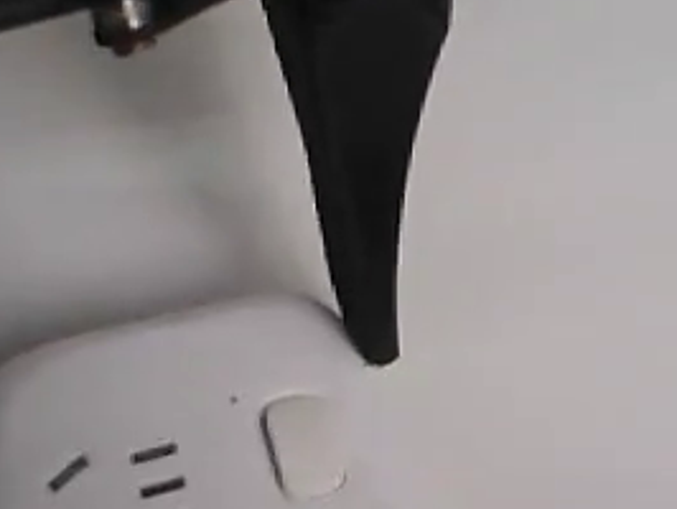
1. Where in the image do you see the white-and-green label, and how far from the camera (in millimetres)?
The camera can't see the white-and-green label from here.
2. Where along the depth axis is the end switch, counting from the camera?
218 mm
